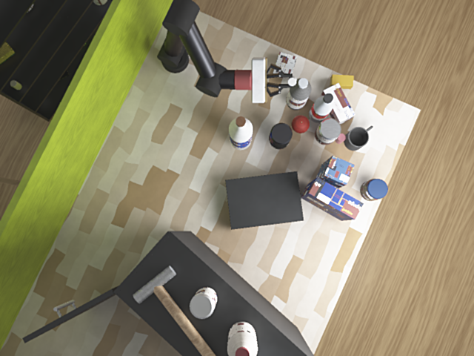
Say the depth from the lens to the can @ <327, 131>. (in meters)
Approximately 1.68 m.
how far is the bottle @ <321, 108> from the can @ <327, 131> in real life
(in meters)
About 0.09 m.
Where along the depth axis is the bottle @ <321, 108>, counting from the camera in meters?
About 1.63 m from the camera.
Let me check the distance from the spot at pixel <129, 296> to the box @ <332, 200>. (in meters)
They're about 0.68 m apart.
